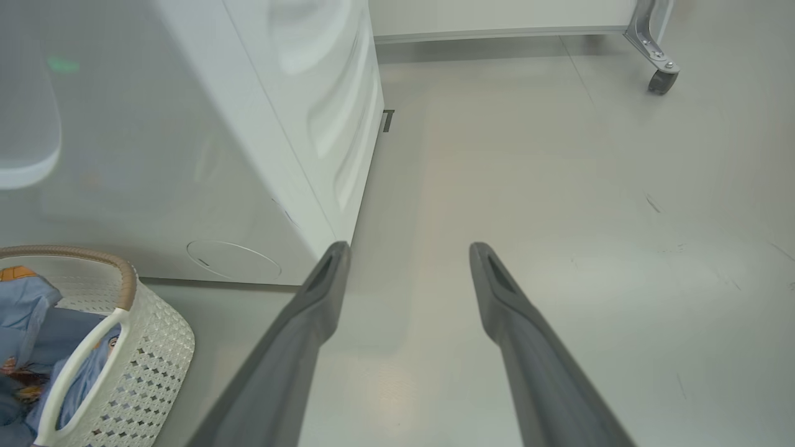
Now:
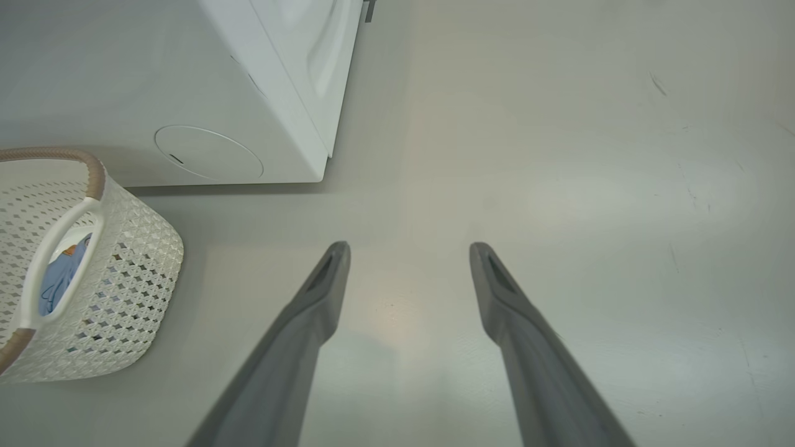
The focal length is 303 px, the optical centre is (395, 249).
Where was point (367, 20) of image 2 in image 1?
[386, 130]
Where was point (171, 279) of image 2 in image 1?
[179, 380]
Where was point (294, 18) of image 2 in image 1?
[325, 150]
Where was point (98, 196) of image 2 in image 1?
[128, 307]
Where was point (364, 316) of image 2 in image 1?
[371, 432]
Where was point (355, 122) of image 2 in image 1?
[370, 225]
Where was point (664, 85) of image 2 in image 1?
[655, 201]
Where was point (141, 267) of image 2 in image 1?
[154, 370]
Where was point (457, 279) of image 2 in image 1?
[467, 394]
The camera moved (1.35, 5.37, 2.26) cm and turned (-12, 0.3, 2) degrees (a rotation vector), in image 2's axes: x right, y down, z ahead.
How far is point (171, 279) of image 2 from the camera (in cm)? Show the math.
Match in image 1: (179, 380)
Lens distortion: small
With the camera's turn undone = (179, 380) rotated by (12, -0.3, -2) degrees = (194, 317)
Parallax in y = 317 - 279 = 38 px
Pixels from centre = 317 - 249 = 68 px
Depth = (focal length × move down - pixels from centre × move ahead) / parallax = (303 × 5.37 - 68 × 2.26) / 38 = (1627.11 - 153.68) / 38 = 1473.43 / 38 = 38.8 cm
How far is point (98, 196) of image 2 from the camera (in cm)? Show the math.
Match in image 1: (128, 307)
Lens distortion: too large to triangulate
Estimated depth ≈ 27.4 cm
